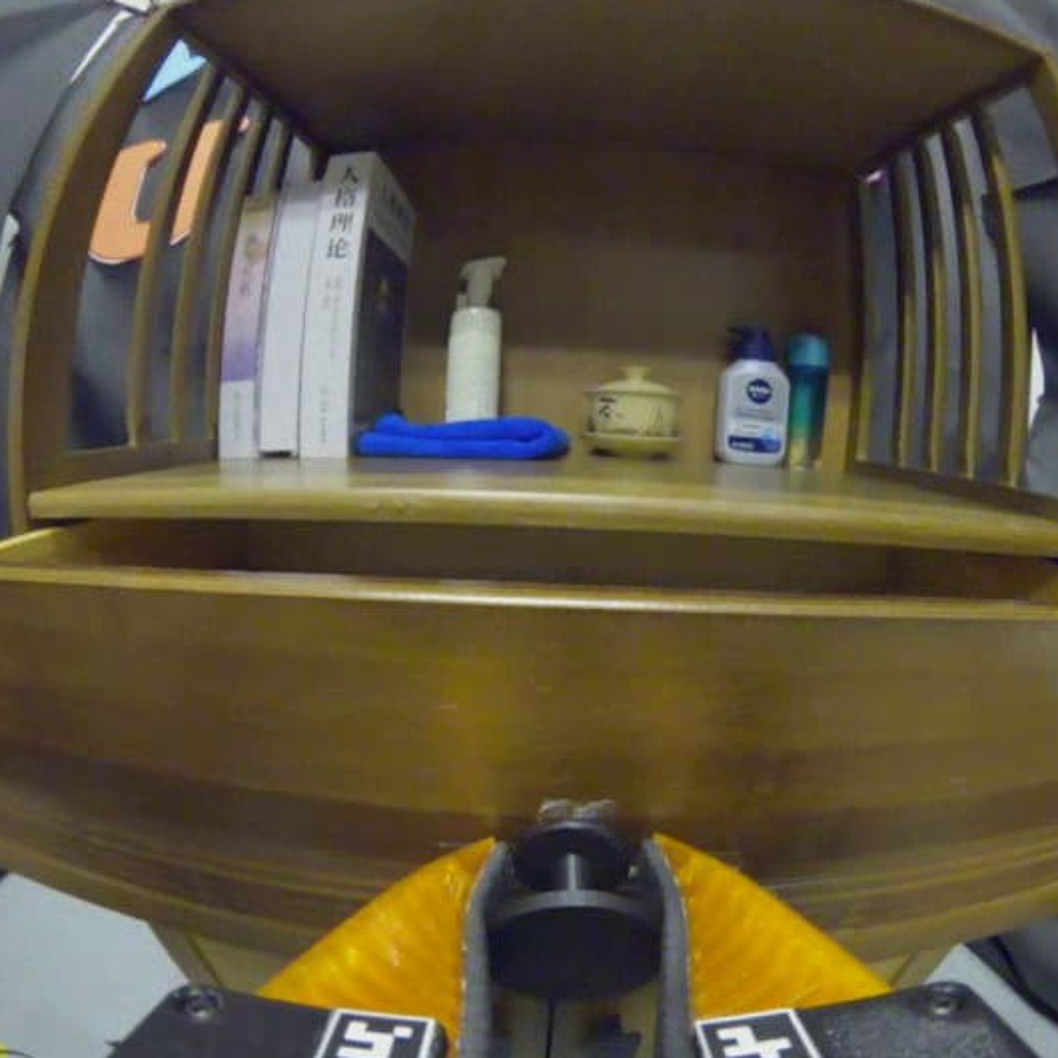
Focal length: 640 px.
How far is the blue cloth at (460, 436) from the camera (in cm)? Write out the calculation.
True size ≈ 14.3 cm
Endpoints: (362, 434), (568, 440)
Size in the image = √((568 - 362)² + (440 - 434)²) = 206 px
Depth = focal length × true size / size in the image = 640 × 14.3 / 206 = 44.4 cm
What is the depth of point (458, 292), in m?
0.52
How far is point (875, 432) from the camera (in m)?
0.52
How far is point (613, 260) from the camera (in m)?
0.51
